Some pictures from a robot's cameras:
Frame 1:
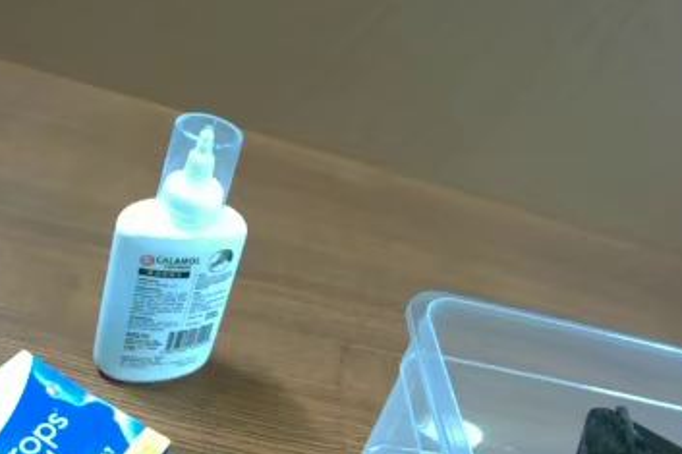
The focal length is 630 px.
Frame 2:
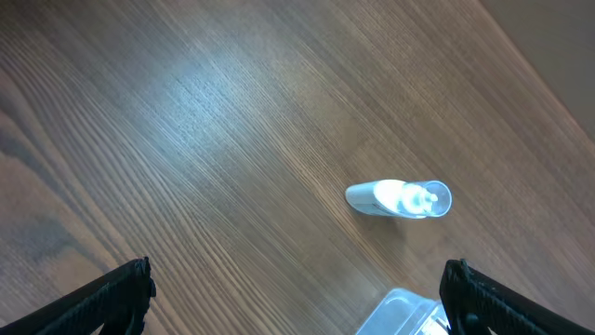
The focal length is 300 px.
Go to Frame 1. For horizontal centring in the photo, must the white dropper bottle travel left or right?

Right

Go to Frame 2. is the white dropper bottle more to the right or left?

Right

